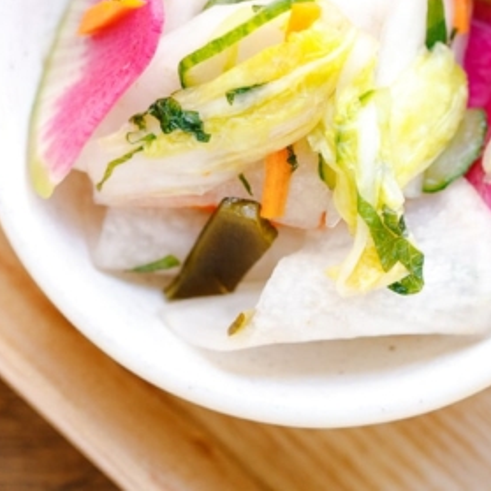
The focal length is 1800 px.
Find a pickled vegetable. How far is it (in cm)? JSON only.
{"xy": [224, 250], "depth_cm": 31.2}
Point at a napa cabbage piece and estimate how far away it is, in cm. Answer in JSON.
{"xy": [227, 115], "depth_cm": 29.4}
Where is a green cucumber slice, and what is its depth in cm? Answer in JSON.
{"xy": [240, 32], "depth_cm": 29.5}
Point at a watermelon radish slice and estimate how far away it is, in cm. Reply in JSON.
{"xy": [97, 53], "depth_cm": 31.3}
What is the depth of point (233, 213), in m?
0.31
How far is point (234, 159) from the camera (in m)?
0.30
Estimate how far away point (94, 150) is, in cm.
30.9
